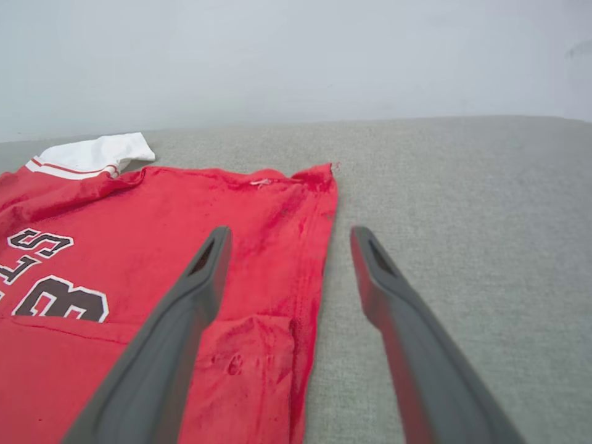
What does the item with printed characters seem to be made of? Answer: It seems to be made of fabric.
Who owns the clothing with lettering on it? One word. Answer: Unknown
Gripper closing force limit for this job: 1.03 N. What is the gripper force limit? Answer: 1.03 N
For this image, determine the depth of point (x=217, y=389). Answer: 0.160 metres.
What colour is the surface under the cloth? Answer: The surface is grey.
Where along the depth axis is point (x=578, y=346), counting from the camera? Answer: 0.163 metres.
